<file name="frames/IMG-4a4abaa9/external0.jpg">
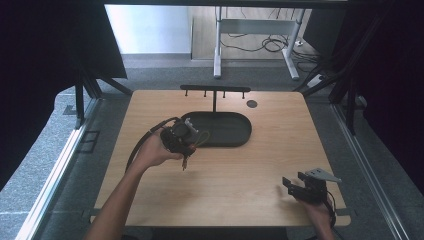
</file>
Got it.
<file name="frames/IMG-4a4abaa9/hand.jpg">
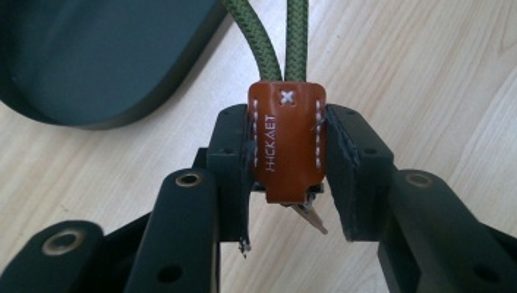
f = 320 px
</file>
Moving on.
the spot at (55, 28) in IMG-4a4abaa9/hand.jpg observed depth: 24.4 cm
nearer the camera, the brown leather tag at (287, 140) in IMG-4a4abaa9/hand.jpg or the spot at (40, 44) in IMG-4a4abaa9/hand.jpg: The brown leather tag at (287, 140) in IMG-4a4abaa9/hand.jpg
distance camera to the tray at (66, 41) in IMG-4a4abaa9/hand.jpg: 24.3 cm
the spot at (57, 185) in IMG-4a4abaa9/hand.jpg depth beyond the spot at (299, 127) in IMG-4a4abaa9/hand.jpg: 14.5 cm
